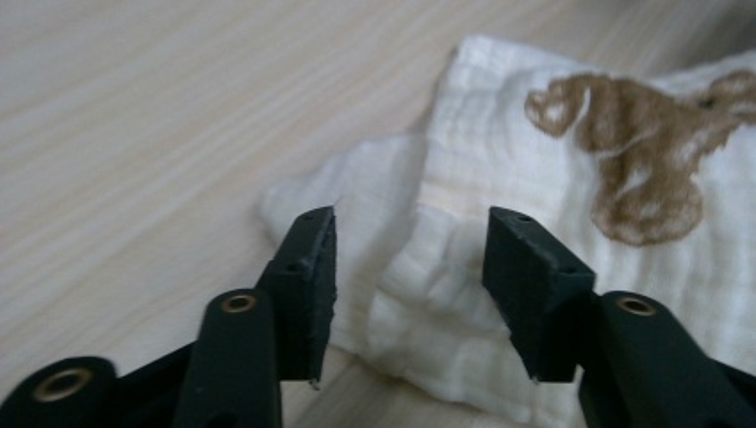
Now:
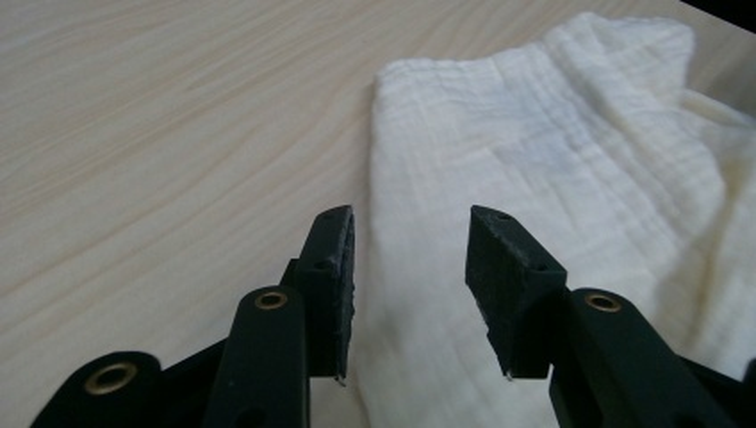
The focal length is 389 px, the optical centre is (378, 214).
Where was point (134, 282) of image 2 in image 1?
[79, 142]
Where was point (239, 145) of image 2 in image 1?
[191, 16]
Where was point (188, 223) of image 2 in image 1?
[136, 89]
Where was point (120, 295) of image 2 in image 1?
[64, 153]
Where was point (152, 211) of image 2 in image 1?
[98, 77]
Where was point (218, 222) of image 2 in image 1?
[168, 87]
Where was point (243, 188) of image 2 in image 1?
[195, 56]
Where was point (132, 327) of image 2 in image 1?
[78, 182]
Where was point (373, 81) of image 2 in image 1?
out of view
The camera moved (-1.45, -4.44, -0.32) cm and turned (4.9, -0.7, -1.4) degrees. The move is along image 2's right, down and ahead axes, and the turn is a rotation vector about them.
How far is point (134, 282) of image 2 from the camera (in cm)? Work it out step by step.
Same point in image 1: (79, 142)
Lens distortion: small
Corrected for the turn = (79, 142) rotated by (-4.9, 0.7, 1.4) degrees = (92, 169)
Parallax in y = 169 - 282 = -113 px
Pixels from centre = 169 - 214 = -45 px
Depth = (focal length · move down - pixels from centre · move ahead) / parallax = (389 · (-4.44) - (-45) · (-0.32)) / (-113) = (-1727.16 - 14.4) / (-113) = -1741.56 / (-113) = 15.4 cm
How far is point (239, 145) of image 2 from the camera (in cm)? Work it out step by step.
Same point in image 1: (191, 16)
Lens distortion: small
Corrected for the turn = (191, 16) rotated by (-4.9, 0.7, 1.4) degrees = (208, 53)
Parallax in y = 53 - 145 = -92 px
Pixels from centre = 53 - 214 = -161 px
Depth = (focal length · move down - pixels from centre · move ahead) / parallax = (389 · (-4.44) - (-161) · (-0.32)) / (-92) = (-1727.16 - 51.52) / (-92) = -1778.68 / (-92) = 19.3 cm
